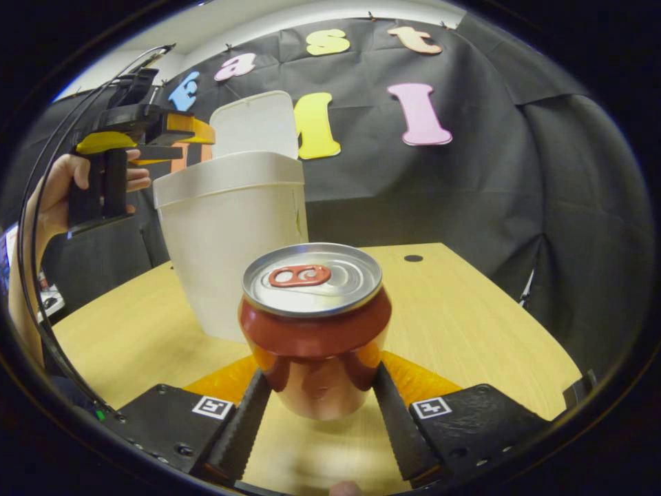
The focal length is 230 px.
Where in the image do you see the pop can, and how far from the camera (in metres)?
(314, 324), 0.069 metres

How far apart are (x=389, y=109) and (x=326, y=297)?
784mm

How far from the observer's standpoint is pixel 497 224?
0.61 metres

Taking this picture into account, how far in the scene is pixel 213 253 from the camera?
0.25 metres

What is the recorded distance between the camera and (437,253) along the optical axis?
24.05 inches

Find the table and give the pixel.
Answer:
(467, 324)

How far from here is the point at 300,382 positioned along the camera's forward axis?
0.254 feet

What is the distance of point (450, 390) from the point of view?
0.07 m

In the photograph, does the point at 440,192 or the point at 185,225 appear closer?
the point at 185,225

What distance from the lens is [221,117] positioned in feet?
1.18

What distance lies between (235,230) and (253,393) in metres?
0.21

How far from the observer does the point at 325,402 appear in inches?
3.49

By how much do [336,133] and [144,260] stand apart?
1.23 meters

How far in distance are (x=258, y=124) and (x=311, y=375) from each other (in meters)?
0.47

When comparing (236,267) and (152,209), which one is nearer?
(236,267)

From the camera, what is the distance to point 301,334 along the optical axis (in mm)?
68

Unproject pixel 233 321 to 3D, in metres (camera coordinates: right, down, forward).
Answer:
(-0.146, 0.125, 0.291)

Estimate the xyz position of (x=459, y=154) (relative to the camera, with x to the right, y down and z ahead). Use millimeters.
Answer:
(428, -354, 572)

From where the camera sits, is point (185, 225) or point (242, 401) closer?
point (242, 401)
